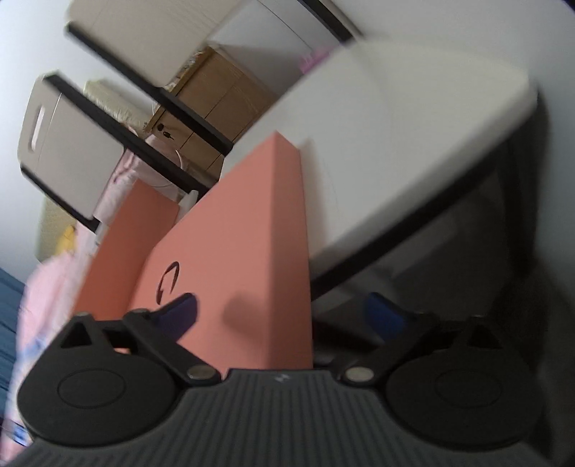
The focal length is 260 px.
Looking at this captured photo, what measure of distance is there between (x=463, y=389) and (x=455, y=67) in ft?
0.801

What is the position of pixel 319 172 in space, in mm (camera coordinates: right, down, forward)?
(36, -52, 233)

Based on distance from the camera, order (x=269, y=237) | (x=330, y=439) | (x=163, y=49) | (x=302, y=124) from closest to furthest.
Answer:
(x=330, y=439), (x=269, y=237), (x=302, y=124), (x=163, y=49)

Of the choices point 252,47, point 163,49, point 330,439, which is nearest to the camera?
point 330,439

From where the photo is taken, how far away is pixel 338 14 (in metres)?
0.337

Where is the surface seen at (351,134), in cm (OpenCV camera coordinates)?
(6.7, -8.9, 22.9)

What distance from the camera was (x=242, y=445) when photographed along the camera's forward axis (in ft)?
0.120

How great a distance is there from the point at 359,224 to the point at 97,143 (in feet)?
1.941

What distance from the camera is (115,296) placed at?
0.340 metres

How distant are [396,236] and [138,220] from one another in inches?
17.49

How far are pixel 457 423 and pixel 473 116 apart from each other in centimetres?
18.0

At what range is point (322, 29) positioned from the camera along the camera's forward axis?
0.959 meters

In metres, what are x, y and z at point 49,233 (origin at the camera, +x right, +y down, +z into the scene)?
(-1.797, 0.014, 1.532)

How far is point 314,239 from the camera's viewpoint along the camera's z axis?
192 millimetres

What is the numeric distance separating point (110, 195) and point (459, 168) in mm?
959

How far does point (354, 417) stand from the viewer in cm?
4.3

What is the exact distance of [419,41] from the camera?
211 mm

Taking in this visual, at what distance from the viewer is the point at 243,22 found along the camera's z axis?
98.4 cm

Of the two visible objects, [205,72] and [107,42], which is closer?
[107,42]

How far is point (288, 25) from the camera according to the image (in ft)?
3.300

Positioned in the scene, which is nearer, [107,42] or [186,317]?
[186,317]

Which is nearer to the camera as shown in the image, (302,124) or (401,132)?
(401,132)

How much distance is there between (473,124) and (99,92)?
153.4 centimetres
